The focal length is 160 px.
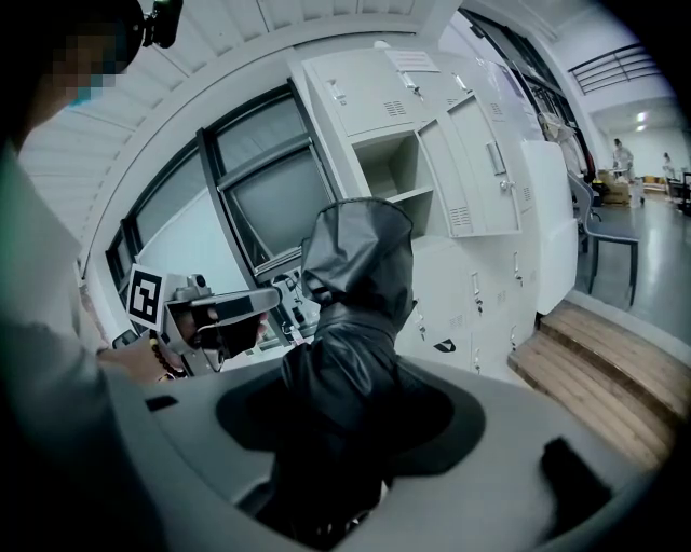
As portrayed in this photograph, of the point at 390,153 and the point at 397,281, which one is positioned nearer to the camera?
the point at 397,281

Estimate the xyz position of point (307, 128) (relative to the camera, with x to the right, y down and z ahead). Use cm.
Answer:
(-31.1, -115.0, 100.6)

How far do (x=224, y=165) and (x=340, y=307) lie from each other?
6.066 ft

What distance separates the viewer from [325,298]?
102mm

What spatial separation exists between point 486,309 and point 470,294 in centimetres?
15.4

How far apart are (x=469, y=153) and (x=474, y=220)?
20.8 cm

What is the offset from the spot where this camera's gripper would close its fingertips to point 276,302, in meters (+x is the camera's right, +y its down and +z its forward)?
(-0.079, -0.019, 0.085)

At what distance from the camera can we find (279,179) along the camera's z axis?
1180 mm

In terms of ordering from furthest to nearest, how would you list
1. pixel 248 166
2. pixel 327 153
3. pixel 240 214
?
pixel 240 214, pixel 248 166, pixel 327 153

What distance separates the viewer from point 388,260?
10.1 cm

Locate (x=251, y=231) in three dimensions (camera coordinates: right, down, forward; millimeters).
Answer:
(-873, -401, 1337)

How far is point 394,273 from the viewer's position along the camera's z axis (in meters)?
0.103

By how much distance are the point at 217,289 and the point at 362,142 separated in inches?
60.83

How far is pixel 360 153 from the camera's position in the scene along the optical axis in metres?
0.541

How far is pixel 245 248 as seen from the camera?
1.204m

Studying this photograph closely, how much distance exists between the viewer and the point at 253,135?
107.2cm

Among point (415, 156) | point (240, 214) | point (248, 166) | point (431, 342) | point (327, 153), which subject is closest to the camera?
point (415, 156)

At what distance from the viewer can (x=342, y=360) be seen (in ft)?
0.272

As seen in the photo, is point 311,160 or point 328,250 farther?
point 311,160

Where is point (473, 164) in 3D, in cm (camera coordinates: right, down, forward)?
(37.5, -32.9, 35.5)

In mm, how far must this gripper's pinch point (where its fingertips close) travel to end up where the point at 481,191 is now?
577

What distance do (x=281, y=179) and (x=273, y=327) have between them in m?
1.242

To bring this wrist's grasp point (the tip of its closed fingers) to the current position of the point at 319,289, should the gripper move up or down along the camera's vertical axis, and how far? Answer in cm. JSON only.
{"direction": "up", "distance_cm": 4.4}

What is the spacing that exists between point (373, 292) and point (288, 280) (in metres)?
1.322

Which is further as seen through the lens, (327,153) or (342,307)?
(327,153)

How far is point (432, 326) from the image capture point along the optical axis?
62.7 centimetres

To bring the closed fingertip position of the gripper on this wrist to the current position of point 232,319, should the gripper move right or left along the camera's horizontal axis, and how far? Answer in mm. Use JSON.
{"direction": "left", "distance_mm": 121}
